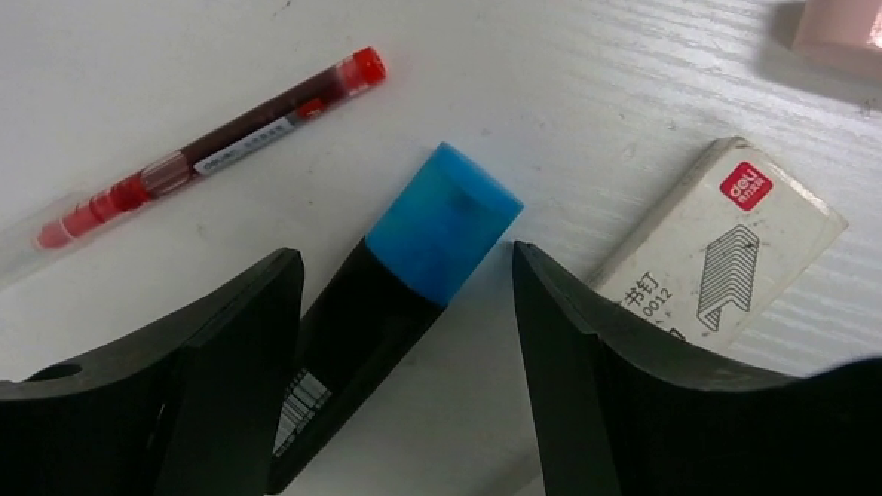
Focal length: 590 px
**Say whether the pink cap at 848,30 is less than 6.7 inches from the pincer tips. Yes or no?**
Yes

